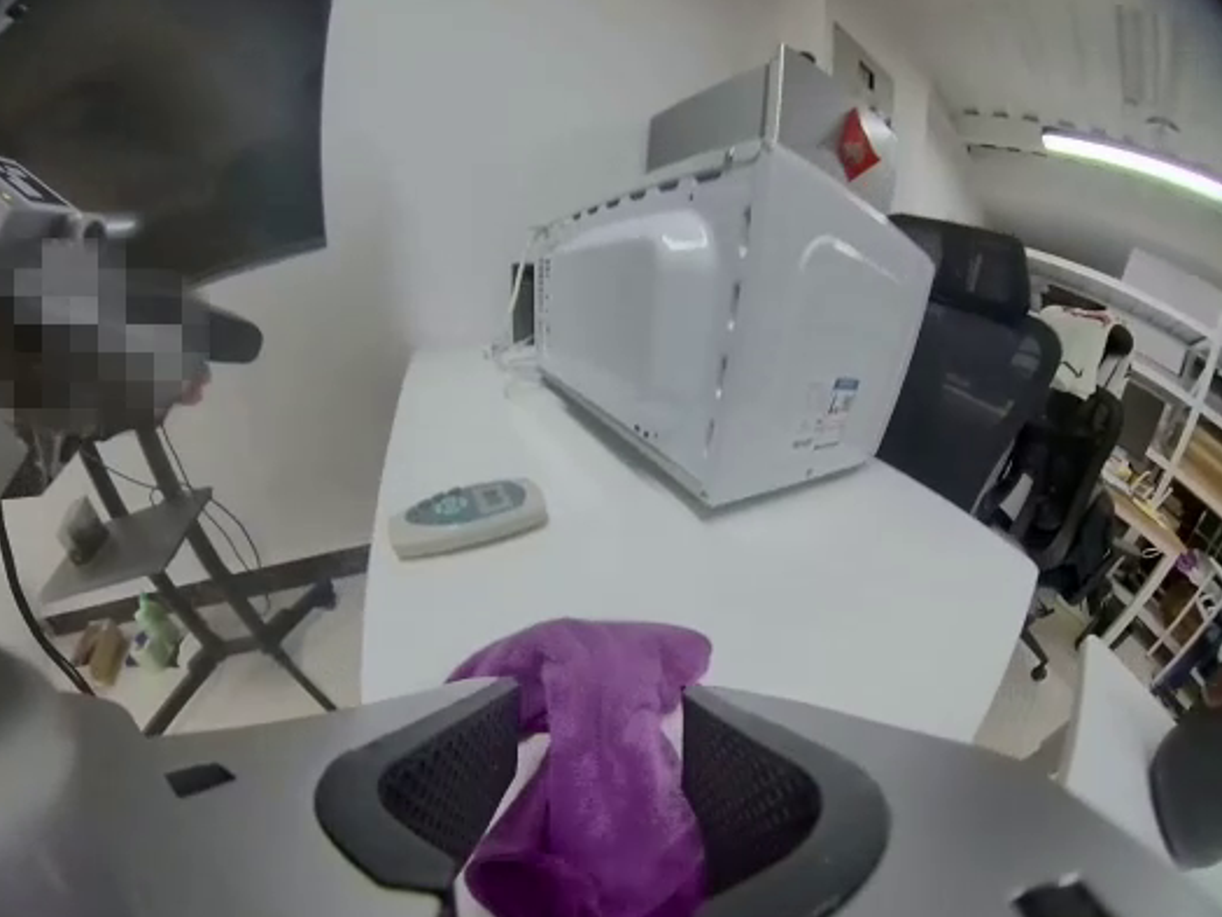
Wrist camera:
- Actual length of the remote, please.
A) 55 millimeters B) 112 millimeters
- B
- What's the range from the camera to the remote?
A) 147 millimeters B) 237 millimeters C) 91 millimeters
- B
